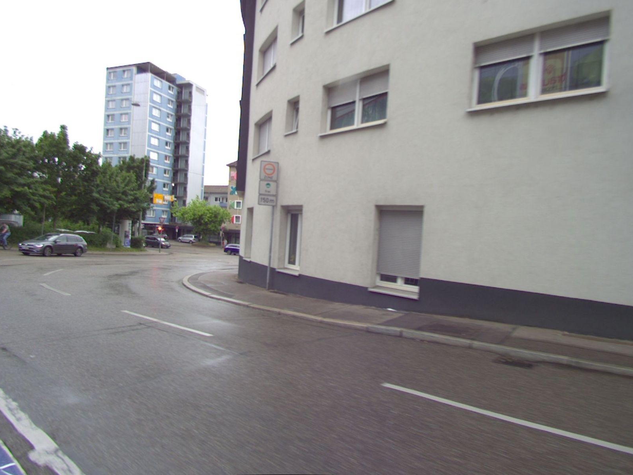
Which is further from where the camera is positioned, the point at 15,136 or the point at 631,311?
the point at 15,136

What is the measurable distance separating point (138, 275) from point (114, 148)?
69.9m

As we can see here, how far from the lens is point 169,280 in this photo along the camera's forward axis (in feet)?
52.0

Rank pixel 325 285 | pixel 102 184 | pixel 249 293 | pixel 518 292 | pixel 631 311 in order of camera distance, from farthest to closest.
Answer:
pixel 102 184 → pixel 249 293 → pixel 325 285 → pixel 518 292 → pixel 631 311

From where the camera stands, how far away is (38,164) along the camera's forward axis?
31.4 m

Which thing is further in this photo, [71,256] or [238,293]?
[71,256]

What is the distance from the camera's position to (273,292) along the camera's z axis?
11769 mm

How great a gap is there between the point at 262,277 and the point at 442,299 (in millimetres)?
6708

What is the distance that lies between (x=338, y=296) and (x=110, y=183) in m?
35.2

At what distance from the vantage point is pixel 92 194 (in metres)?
35.2

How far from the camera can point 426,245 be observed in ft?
28.8

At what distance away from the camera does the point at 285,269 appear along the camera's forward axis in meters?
12.6

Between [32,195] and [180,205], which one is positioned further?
[180,205]

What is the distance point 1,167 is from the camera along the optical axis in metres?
26.6

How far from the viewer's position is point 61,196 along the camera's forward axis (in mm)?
33185

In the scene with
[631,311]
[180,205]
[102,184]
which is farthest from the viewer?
[180,205]

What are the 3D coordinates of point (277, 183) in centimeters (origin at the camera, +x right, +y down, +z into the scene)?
(-126, -167, 1255)

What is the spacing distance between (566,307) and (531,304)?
21.0 inches

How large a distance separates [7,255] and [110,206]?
53.3ft

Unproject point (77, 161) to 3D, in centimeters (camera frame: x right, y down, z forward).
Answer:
(-2081, -641, 3286)

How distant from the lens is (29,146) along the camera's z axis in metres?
32.4

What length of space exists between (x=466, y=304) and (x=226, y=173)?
7171 cm

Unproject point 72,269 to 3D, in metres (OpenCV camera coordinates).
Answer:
(-10.49, 1.36, 16.25)
